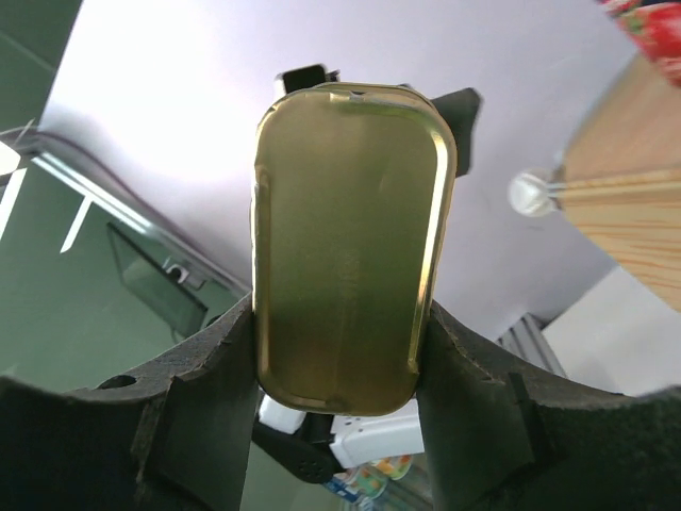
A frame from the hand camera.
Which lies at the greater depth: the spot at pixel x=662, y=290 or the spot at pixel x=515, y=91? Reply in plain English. The spot at pixel x=515, y=91 sits farther back.
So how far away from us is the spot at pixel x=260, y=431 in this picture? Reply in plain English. Close to 505 millimetres.
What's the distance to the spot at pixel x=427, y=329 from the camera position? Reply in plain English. 118 millimetres, roughly.
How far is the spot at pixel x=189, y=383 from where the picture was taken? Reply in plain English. Somewhere near 72 millimetres.
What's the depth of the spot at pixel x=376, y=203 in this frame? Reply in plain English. Depth: 106 millimetres.
